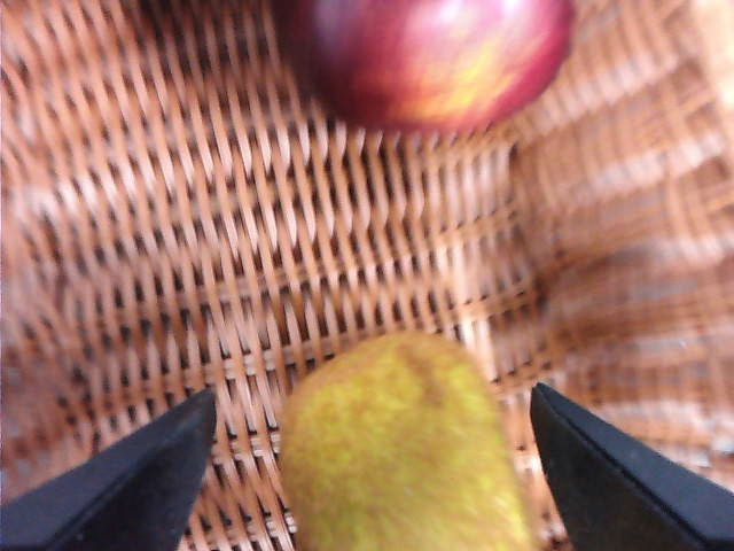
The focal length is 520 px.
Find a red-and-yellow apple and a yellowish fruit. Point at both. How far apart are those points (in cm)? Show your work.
Red-and-yellow apple: pixel (424, 52), depth: about 10.2 cm
Yellowish fruit: pixel (401, 448), depth: about 9.9 cm
Gap across the image: about 7.6 cm
Depth gap = 10.2 - 9.9 = 0.3 cm
Straight-line distance = sqrt(gap across the image^2 + depth gap^2) = sqrt(7.6^2 + 0.3^2) = 7.6 cm
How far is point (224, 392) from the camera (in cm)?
14.3
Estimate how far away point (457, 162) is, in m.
0.15
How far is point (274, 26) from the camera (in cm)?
14.7
